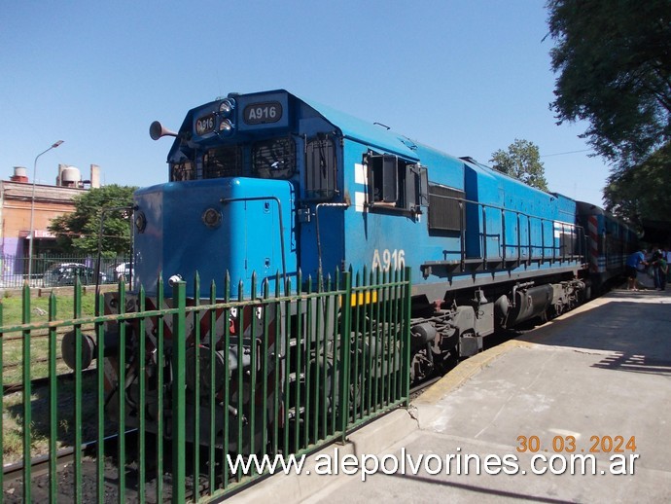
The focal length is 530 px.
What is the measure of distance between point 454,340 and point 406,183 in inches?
105

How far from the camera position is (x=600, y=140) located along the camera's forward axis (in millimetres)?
22703

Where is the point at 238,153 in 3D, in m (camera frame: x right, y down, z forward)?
(-1.15, -1.17, 6.24)

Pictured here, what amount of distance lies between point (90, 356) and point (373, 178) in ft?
11.3

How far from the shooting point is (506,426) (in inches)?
212

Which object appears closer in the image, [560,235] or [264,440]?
[264,440]

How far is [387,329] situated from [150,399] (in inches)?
92.9

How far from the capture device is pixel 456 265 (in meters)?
8.00

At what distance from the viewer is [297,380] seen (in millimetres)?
4012

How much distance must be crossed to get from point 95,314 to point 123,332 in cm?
18

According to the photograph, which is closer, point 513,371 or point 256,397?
point 256,397

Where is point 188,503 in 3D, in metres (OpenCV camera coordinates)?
(-0.95, 1.63, 3.40)

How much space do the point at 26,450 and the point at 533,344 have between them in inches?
332

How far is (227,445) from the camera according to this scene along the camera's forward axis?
3434mm

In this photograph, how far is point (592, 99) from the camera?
19.4 meters

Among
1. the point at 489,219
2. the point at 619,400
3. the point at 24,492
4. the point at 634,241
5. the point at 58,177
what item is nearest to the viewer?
the point at 24,492

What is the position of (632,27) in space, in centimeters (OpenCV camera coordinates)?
(932, -703, 1647)

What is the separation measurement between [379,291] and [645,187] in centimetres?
2840

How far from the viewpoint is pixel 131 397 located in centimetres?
492

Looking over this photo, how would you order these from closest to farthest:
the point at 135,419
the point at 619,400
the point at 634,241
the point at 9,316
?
the point at 135,419
the point at 619,400
the point at 9,316
the point at 634,241

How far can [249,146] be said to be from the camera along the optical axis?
6.20 metres

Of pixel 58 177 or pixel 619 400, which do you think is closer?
pixel 619 400

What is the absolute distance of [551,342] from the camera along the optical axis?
9.47 meters
